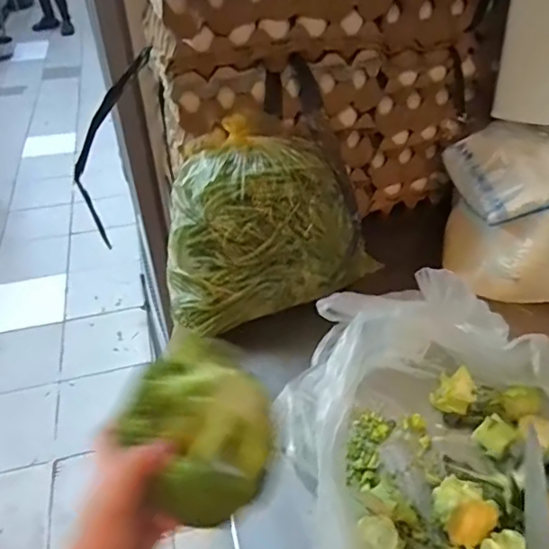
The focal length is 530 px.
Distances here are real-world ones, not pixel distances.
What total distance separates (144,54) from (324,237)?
408 millimetres

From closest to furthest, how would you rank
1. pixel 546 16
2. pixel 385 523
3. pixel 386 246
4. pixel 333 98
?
pixel 385 523 → pixel 546 16 → pixel 333 98 → pixel 386 246

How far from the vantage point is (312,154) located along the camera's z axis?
677mm

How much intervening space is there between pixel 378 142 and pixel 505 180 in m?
0.203

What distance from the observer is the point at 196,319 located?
66.1cm

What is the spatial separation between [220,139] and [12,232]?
2160mm

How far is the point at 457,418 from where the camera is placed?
56.4 cm

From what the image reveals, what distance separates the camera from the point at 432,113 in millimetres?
820

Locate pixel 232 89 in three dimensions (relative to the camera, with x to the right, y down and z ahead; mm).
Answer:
(-56, -248, 711)

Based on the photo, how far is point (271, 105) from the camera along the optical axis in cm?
74.0

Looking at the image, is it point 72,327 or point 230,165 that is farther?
point 72,327

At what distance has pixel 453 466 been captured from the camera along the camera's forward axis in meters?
0.525

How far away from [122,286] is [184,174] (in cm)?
150.7

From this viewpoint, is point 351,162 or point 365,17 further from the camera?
point 351,162

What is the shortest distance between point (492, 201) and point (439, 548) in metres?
0.421

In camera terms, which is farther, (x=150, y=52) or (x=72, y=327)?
(x=72, y=327)

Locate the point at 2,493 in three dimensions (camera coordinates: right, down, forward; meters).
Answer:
(-0.743, 0.598, 1.450)

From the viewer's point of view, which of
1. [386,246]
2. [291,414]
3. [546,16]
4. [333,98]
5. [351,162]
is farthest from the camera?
[386,246]

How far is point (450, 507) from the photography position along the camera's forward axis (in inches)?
17.90

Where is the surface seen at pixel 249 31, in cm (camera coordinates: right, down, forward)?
(-3.1, -30.5, 66.6)

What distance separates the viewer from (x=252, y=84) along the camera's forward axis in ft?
2.363

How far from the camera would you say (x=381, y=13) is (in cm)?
69.4

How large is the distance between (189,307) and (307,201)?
0.642ft
